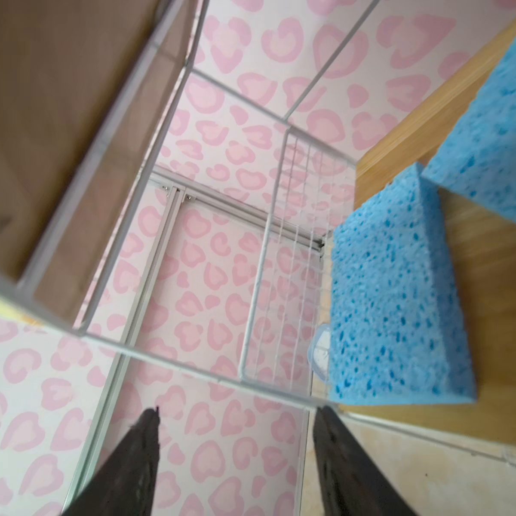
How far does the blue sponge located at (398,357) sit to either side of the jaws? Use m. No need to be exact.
right 0.08
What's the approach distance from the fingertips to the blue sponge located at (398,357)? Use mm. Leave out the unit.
45
